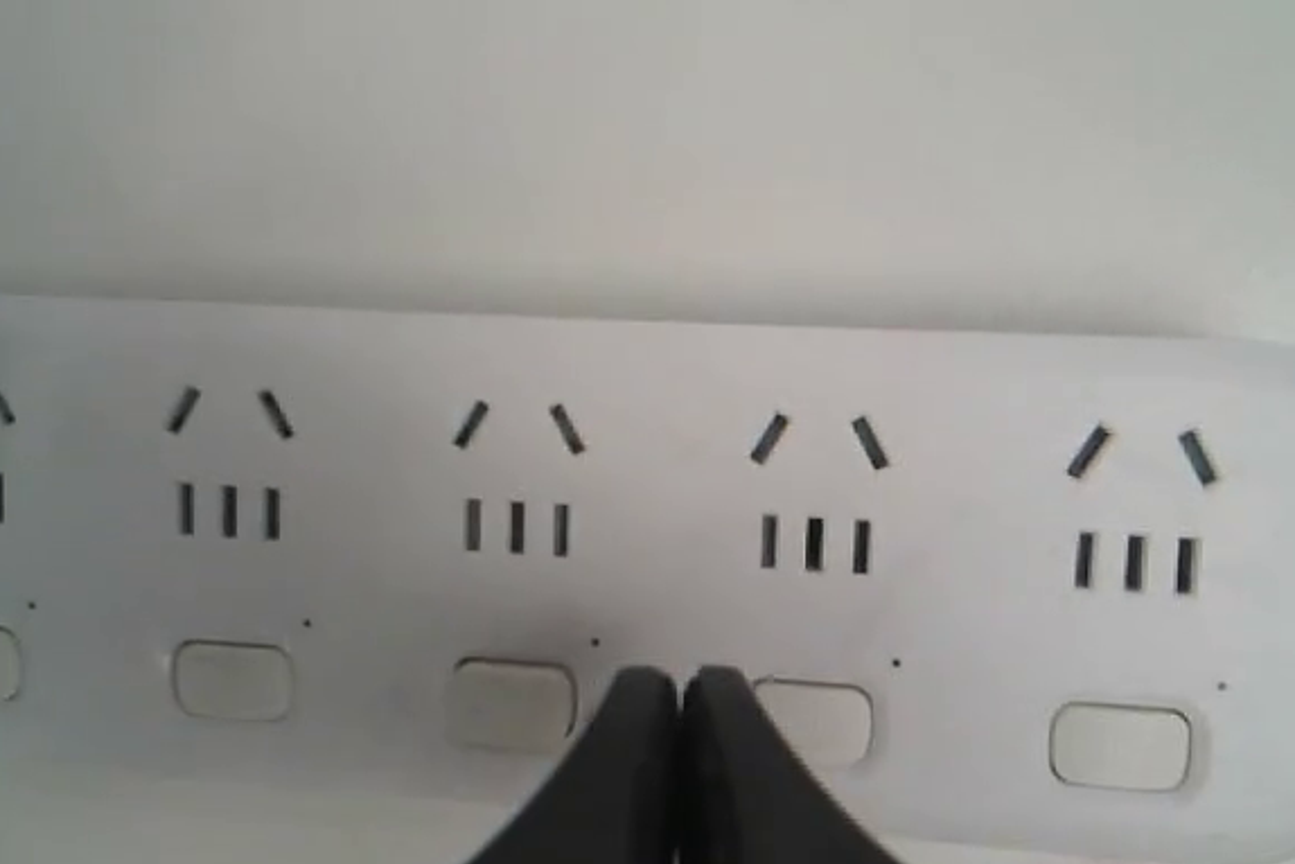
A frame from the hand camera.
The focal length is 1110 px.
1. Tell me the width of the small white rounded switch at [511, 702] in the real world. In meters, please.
0.013
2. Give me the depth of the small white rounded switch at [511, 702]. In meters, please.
0.162
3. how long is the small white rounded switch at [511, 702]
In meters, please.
0.019
